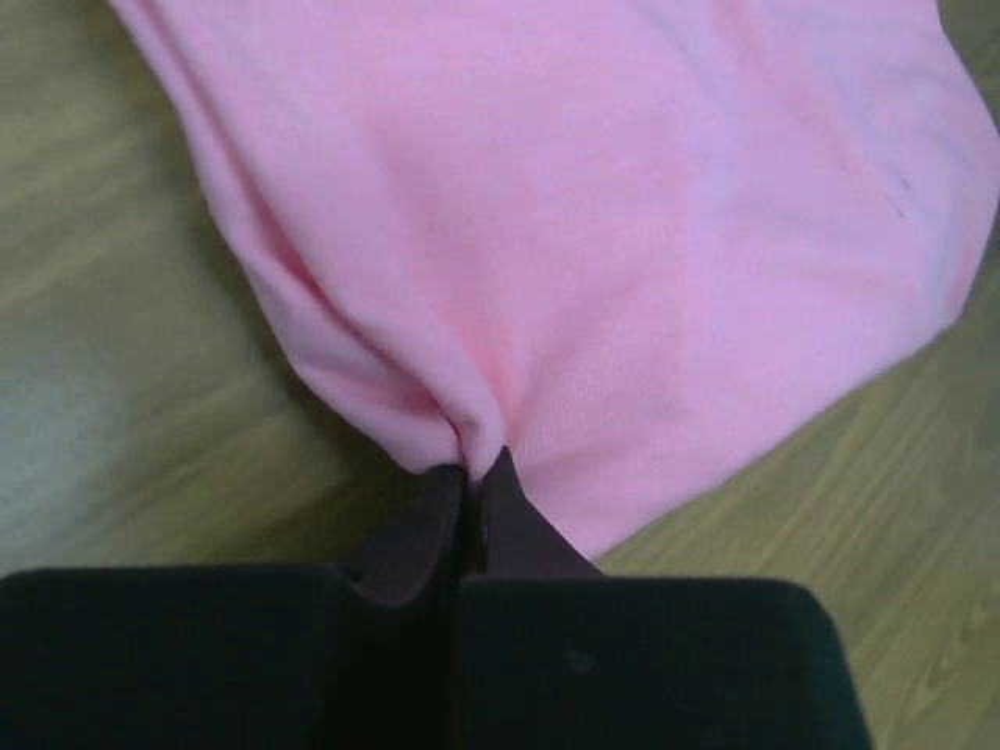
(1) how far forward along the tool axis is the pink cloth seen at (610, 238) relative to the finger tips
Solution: About 0.049 meters
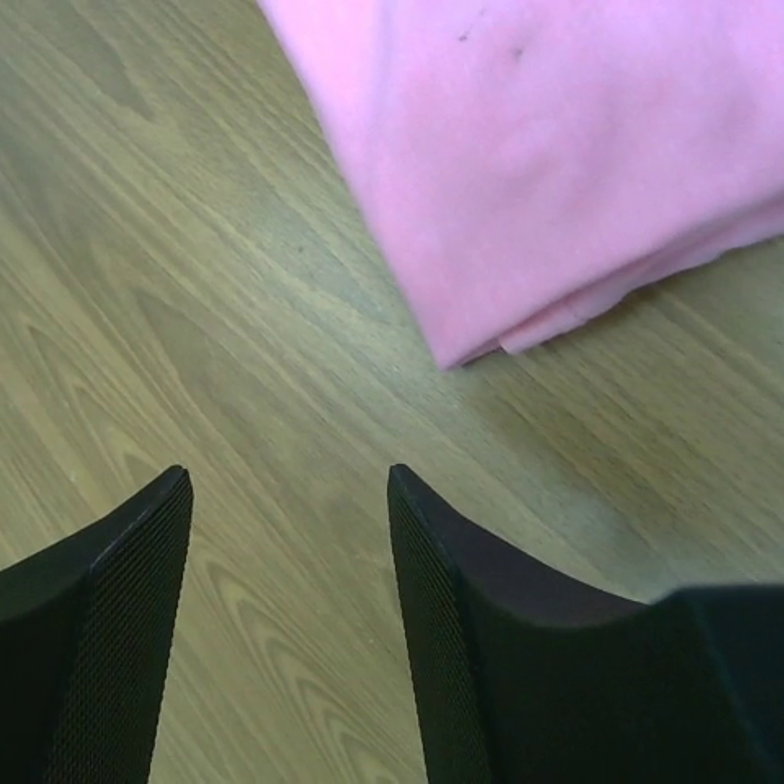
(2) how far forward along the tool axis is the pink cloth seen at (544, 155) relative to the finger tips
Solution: About 0.057 meters
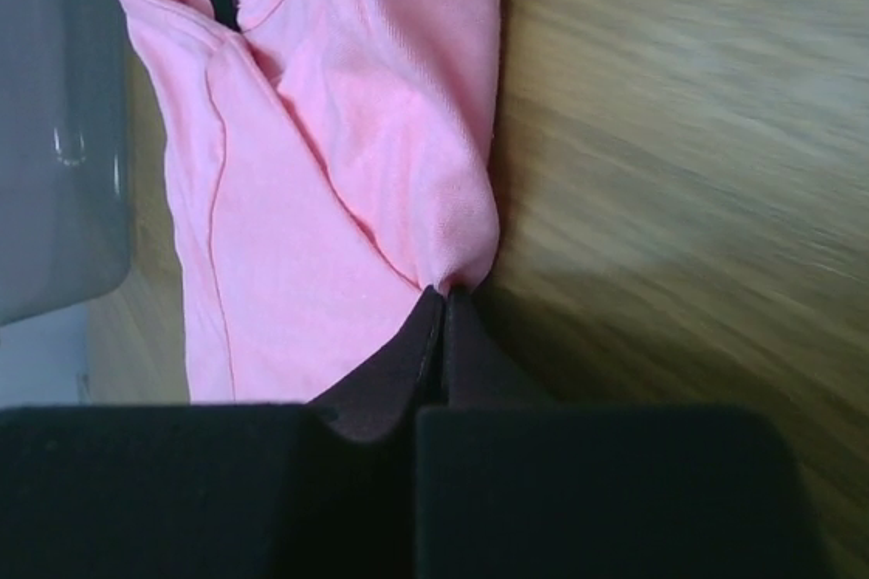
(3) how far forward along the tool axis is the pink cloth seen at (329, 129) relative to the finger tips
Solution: About 0.050 meters
